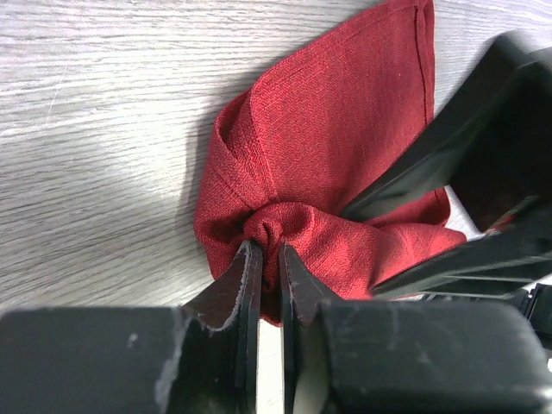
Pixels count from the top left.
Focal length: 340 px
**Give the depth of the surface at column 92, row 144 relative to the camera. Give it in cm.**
11.2cm

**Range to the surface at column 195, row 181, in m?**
0.142m

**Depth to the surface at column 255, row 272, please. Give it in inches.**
4.2in

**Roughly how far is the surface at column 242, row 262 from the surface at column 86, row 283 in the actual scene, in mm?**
58mm

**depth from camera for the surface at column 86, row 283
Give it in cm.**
12.0cm

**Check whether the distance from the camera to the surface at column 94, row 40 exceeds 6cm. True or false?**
true

